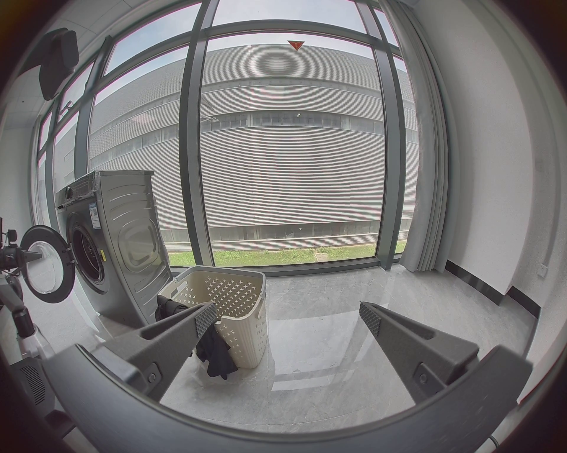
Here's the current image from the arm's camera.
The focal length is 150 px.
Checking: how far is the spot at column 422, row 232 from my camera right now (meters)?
0.954 m.
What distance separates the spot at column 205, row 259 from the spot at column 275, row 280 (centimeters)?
55.8 cm.
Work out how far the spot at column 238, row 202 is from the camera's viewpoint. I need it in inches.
42.3 in.
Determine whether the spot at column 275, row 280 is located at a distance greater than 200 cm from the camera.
No.
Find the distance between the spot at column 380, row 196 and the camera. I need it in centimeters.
114.4 cm.
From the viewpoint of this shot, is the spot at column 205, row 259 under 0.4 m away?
No.
